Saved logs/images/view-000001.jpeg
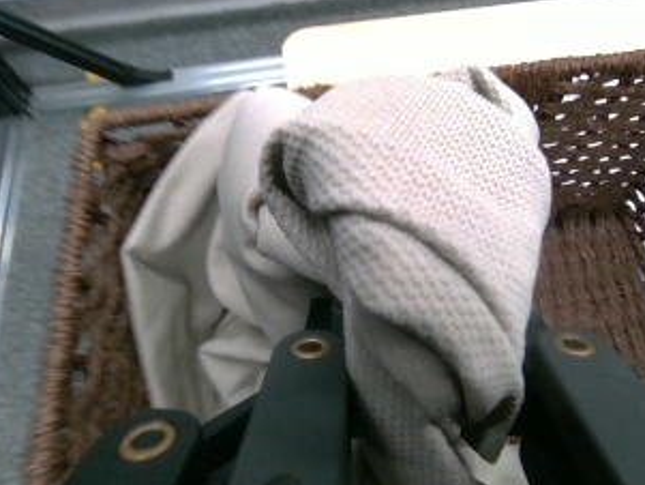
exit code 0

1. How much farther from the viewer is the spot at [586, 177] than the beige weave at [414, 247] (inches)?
7.0 in
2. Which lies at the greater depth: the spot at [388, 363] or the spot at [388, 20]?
The spot at [388, 20]
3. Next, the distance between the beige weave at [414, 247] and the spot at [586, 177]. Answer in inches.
8.7 in
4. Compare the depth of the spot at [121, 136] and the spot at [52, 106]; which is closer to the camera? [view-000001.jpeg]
The spot at [121, 136]
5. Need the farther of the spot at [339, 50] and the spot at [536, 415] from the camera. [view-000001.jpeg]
The spot at [339, 50]
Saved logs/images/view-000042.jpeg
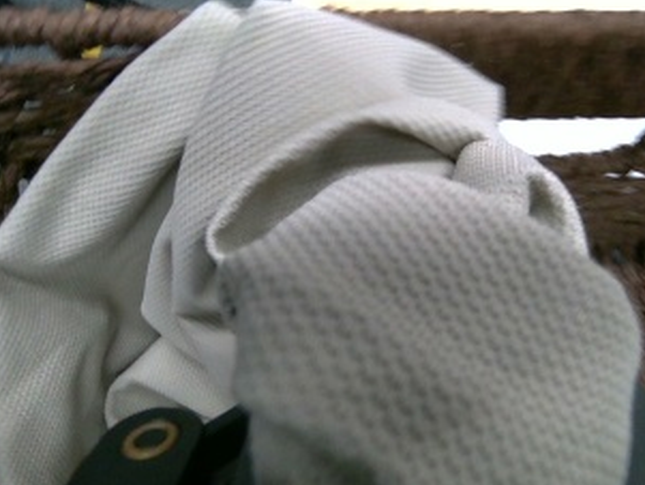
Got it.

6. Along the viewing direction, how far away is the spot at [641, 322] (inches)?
7.0 in
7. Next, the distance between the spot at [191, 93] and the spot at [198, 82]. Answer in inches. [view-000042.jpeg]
0.1 in
